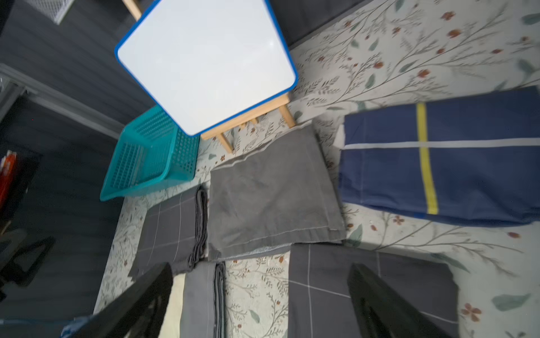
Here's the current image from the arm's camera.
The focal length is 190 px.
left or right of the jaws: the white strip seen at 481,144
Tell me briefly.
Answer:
From what I can see, right.
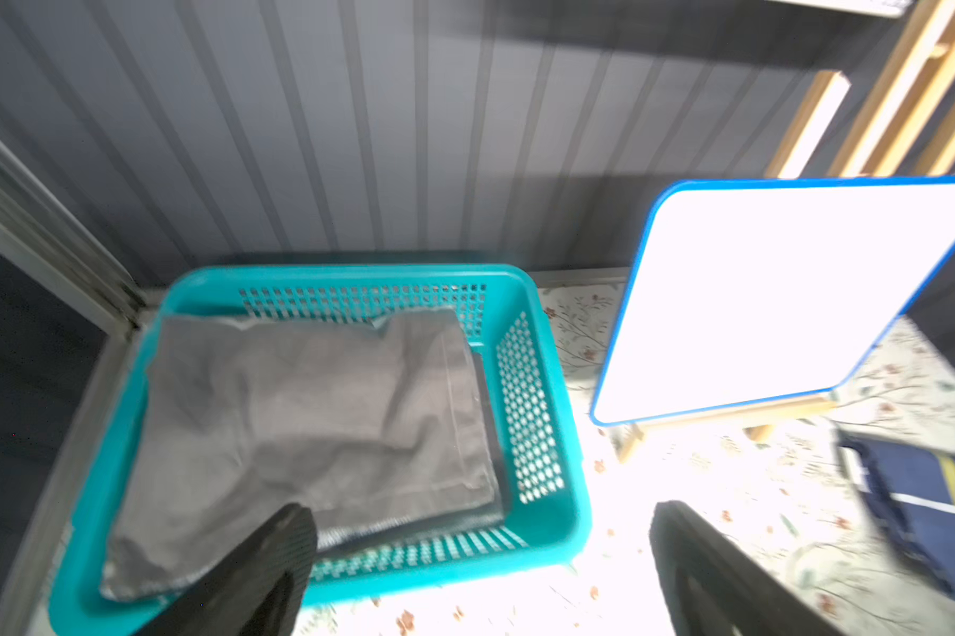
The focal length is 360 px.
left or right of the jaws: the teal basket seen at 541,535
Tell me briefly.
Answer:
From what I can see, right.
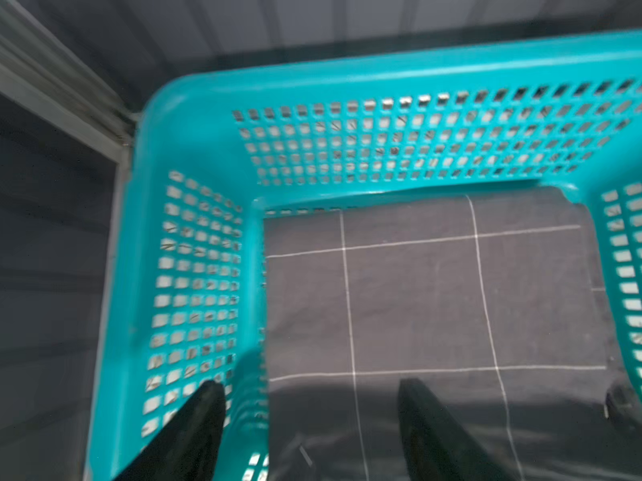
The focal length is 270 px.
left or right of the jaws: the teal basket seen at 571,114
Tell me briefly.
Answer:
From what I can see, right.
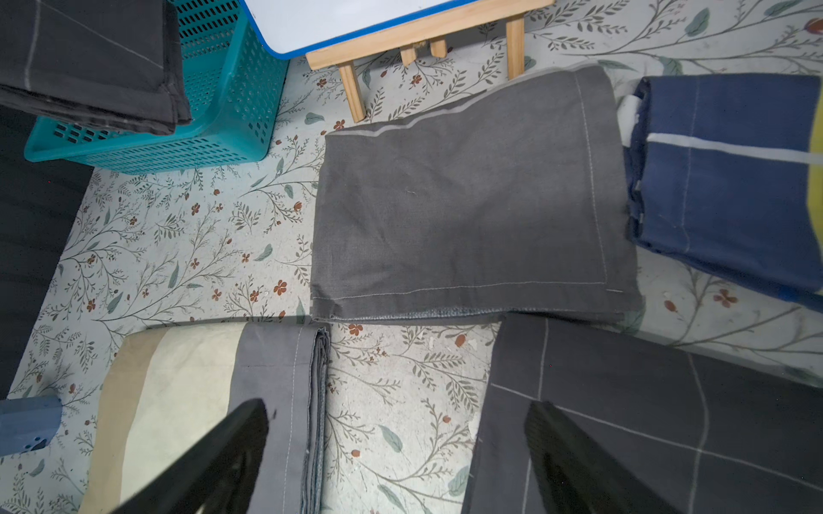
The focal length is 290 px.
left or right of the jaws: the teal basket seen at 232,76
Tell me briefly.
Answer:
From what I can see, left.
